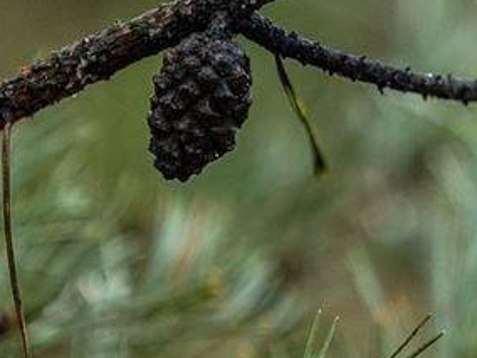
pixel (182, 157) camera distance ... 19.3 inches
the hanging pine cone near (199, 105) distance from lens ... 18.8 inches
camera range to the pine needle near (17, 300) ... 19.1 inches
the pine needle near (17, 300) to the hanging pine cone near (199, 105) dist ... 2.4 inches
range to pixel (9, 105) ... 19.1 inches
